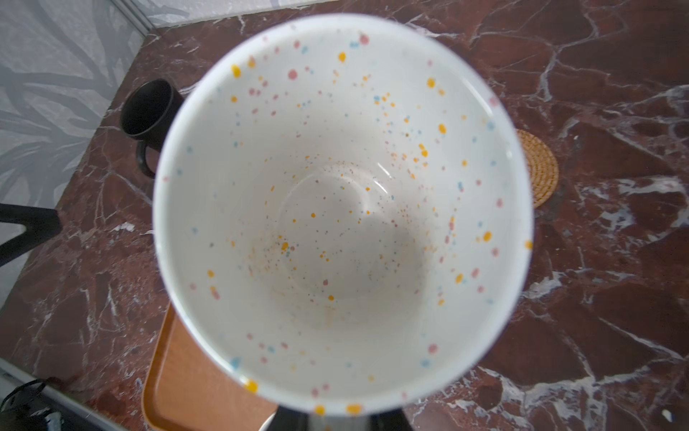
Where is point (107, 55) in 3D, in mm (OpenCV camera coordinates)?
(-560, -374, 597)

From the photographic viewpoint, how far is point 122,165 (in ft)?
1.575

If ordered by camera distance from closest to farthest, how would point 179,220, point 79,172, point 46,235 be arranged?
point 179,220 → point 46,235 → point 79,172

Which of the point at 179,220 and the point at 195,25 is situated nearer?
the point at 179,220

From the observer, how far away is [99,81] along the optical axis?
0.588 metres

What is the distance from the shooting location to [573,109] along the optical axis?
291 millimetres

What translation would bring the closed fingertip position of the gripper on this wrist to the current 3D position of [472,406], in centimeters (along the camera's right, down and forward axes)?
(13.1, 11.8, 13.6)

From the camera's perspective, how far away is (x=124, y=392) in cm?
32.9

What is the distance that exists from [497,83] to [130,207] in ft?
2.026

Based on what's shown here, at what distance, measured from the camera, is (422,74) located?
2.59 inches

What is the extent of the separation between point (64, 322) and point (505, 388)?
62.3 centimetres

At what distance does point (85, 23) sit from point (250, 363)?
86.8cm

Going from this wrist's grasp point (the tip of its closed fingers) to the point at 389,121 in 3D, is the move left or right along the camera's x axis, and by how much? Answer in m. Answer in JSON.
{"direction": "right", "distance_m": 0.020}

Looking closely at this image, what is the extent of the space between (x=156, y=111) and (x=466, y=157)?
1.475 ft

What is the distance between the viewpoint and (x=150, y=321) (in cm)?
35.2

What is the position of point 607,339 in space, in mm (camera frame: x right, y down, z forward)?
(248, 104, 221)

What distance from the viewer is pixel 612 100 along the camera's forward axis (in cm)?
28.3

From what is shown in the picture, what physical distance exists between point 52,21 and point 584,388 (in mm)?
1010

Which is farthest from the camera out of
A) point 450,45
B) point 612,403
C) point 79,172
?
point 79,172

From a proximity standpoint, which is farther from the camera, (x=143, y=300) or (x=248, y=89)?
(x=143, y=300)

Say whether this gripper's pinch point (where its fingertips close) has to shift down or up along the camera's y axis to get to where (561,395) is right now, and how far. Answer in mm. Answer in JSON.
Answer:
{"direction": "down", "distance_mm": 99}

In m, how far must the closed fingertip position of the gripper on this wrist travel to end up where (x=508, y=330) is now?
0.233

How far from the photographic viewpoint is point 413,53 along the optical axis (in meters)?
0.063

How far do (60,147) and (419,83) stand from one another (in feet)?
2.615

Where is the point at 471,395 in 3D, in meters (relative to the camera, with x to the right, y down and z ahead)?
(0.131, 0.160, 0.233)

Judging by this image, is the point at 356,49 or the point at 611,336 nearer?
the point at 356,49

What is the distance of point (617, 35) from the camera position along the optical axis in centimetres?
30.5
